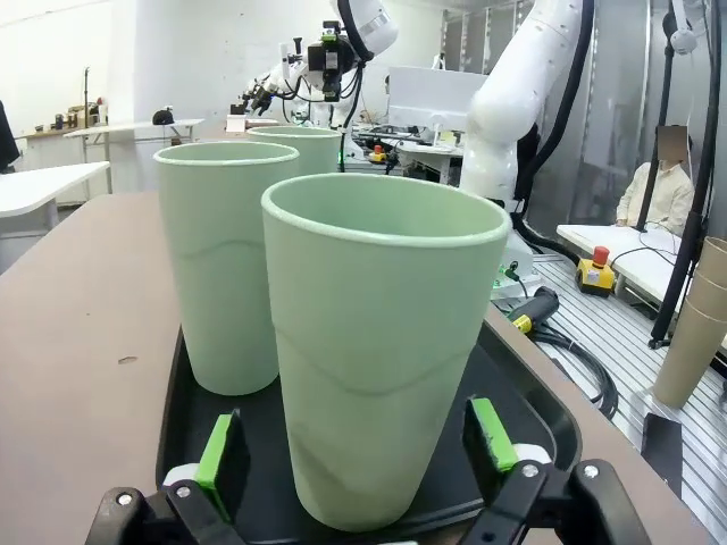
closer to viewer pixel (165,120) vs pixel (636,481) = pixel (636,481)
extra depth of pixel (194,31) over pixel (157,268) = 368.8 centimetres
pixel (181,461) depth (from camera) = 20.2 centimetres
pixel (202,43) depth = 422.1 centimetres
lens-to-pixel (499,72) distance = 62.3 centimetres
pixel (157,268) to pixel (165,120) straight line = 279.0 centimetres
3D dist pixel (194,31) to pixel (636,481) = 548.7 centimetres
